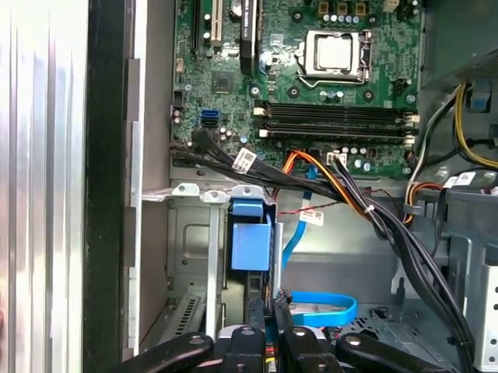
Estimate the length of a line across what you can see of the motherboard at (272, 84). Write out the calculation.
True size: about 24.3 cm
Edges: (174, 81), (416, 89)
Apparent size = sqrt((416 - 174)^2 + (89 - 81)^2) = 242 px
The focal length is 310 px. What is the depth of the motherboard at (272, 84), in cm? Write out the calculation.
Depth = focal length * true size / apparent size = 310 * 24.3 / 242 = 31.1 cm
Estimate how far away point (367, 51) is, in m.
0.304
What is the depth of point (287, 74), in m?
0.306
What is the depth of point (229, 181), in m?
0.317
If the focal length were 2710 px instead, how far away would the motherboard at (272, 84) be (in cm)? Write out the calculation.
Depth = focal length * true size / apparent size = 2710 * 24.3 / 242 = 272.1 cm
